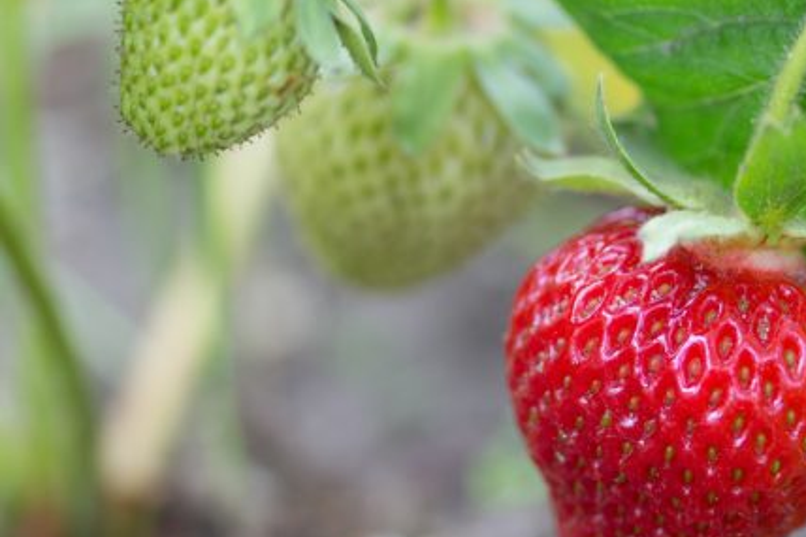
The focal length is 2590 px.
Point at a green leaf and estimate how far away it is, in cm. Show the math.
Position in the image: (588, 176)
Edges: (522, 162), (661, 202)
Apparent span = √((661 - 522)² + (202 - 162)²) = 145 px
Actual span ≈ 1.3 cm
Distance = focal length × actual span / apparent span = 2590 × 1.3 / 145 = 23.2 cm
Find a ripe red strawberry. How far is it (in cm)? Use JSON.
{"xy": [692, 409], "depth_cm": 22.3}
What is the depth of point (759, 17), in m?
0.24
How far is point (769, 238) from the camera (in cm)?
22.6
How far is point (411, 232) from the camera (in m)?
0.28
